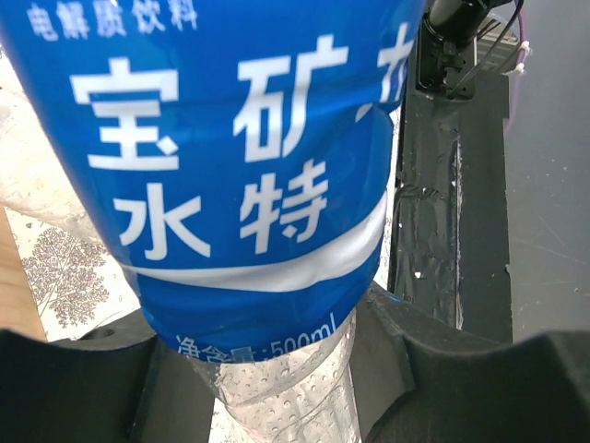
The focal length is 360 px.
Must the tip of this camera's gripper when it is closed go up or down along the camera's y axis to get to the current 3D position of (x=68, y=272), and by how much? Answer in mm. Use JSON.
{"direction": "down", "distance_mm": 25}

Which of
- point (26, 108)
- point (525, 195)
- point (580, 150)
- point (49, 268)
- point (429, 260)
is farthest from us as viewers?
point (580, 150)

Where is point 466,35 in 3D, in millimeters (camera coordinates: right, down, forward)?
(217, -229, 432)

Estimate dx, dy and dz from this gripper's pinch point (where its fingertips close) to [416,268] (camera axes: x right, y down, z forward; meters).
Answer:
(0.129, 0.025, 0.209)

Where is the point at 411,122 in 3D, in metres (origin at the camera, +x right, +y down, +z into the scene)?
(0.141, -0.117, 0.410)

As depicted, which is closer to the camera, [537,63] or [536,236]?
[536,236]

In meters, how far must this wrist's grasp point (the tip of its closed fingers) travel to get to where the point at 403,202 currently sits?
0.26

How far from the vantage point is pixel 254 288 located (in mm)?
63

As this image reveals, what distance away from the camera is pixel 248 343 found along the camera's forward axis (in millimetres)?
71

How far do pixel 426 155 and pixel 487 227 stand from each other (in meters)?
0.10

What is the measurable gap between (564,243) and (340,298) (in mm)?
418

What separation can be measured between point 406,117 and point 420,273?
0.18 meters

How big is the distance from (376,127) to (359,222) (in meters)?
0.02

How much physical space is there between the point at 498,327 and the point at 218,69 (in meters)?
0.39

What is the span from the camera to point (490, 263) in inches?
14.34

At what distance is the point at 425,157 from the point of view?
39.8 centimetres

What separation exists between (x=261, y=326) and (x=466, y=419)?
0.142 ft

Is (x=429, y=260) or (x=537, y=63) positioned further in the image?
(x=537, y=63)

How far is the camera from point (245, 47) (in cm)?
4.4

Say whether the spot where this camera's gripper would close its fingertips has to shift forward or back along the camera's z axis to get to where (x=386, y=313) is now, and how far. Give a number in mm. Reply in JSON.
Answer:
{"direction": "back", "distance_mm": 58}

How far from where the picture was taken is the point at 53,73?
1.73 inches

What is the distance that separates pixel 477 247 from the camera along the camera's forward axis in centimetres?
36.8

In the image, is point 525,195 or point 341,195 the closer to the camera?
point 341,195

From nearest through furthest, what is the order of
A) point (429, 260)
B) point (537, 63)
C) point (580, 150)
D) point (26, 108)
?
point (26, 108)
point (429, 260)
point (580, 150)
point (537, 63)

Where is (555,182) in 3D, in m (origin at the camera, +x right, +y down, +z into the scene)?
(0.302, -0.048, 0.403)

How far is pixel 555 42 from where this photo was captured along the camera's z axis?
1.539ft

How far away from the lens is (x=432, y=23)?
434 mm
